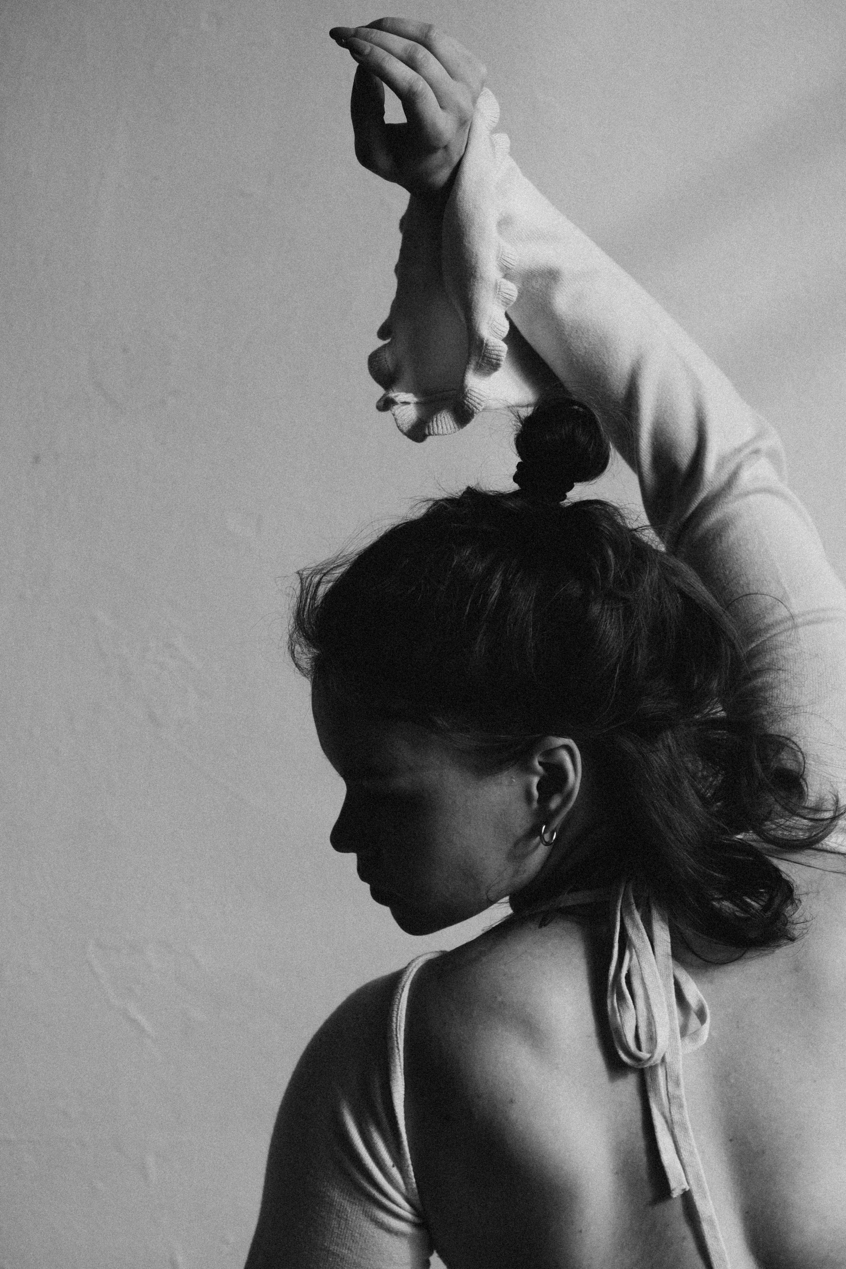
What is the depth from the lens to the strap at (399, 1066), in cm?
374.0
